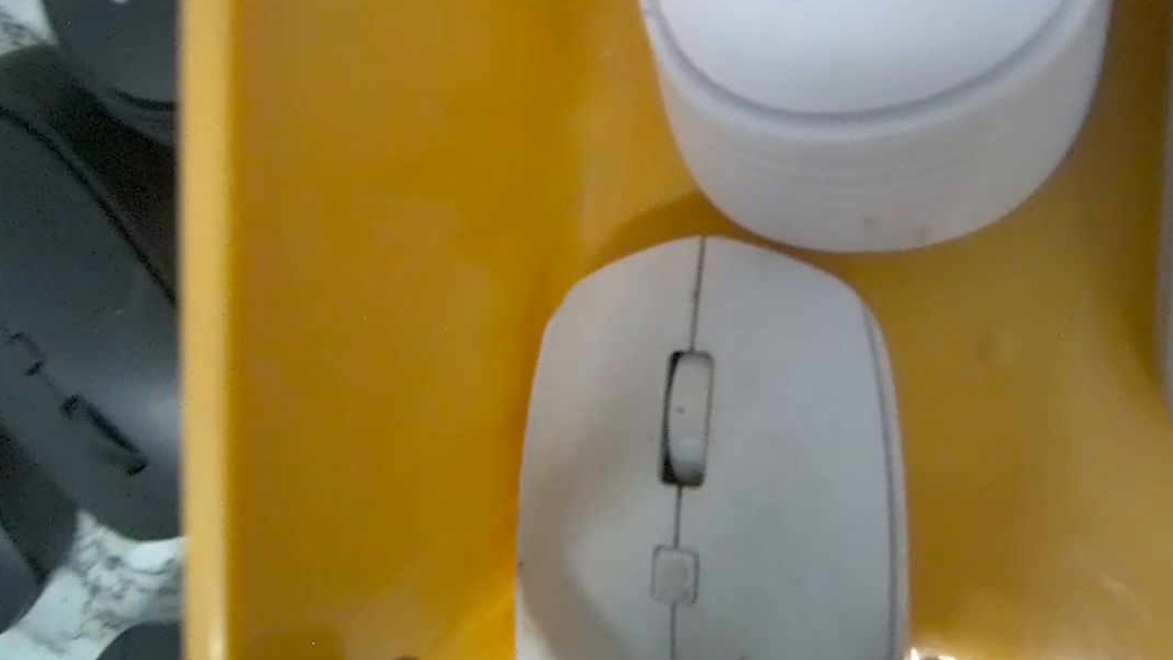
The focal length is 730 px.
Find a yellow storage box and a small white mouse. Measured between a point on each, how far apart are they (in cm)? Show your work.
Yellow storage box: pixel (355, 227), depth: about 8.3 cm
Small white mouse: pixel (712, 569), depth: about 9.0 cm
Offset in the image plane: about 5.6 cm
Depth offset = 9.0 - 8.3 = 0.7 cm
Straight-line distance = sqrt(offset in the image plane^2 + depth offset^2) = sqrt(5.6^2 + 0.7^2) = 5.6 cm
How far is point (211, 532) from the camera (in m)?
0.072
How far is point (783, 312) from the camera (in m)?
0.098
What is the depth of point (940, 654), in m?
0.119
